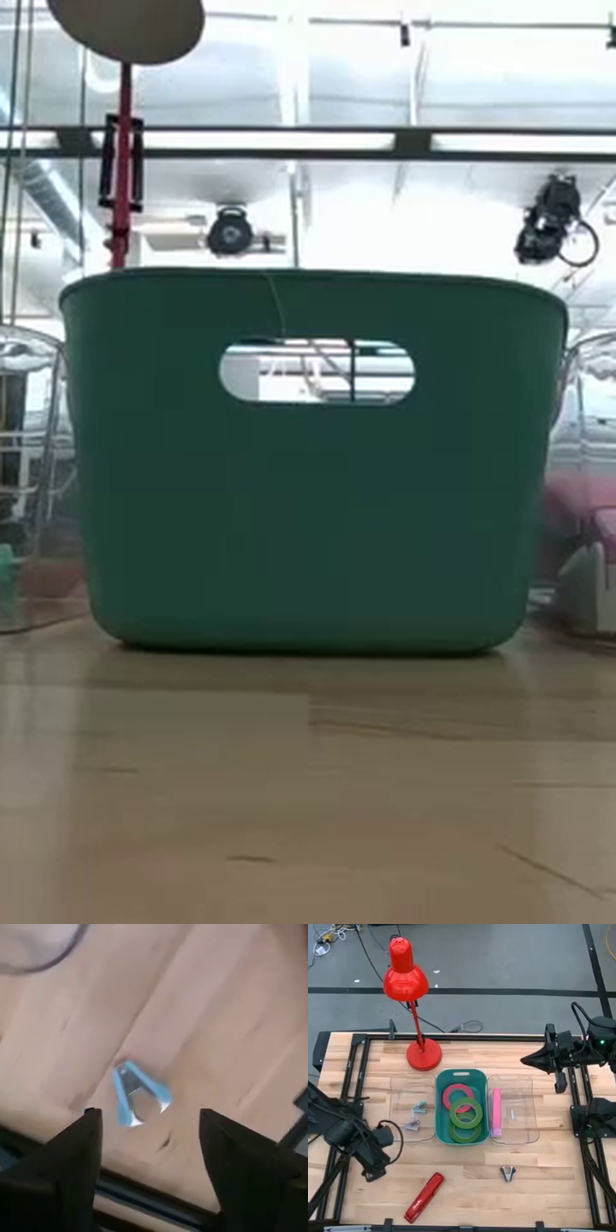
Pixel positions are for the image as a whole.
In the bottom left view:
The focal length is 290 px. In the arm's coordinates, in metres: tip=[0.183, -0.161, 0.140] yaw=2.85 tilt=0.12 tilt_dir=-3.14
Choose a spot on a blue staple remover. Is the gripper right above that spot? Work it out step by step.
Blue staple remover: at (132, 1080)
Going straight down, the gripper lands at: (120, 1044)
Offset right in the picture ≈ 0.010 m
Offset up in the picture ≈ -0.030 m
Picture right, in the arm's axes = (cos(yaw), sin(yaw)) = (cos(2.85), sin(2.85)) = (-0.958, 0.287)
Picture up, in the arm's axes = (-sin(yaw), cos(yaw)) = (-0.287, -0.958)
Move = offset right × picture right + offset up × picture up = 0.010 × (-0.958, 0.287) + (-0.030) × (-0.287, -0.958) = (-0.001, 0.032) m
Goal = tip + move = (0.183, -0.161) + (-0.001, 0.032) = (0.182, -0.129) m
Length of the move = √((-0.001)² + 0.032²) = 0.032 m
Lined up (within 0.02 m)? 0.032 ≥ 0.02, so no
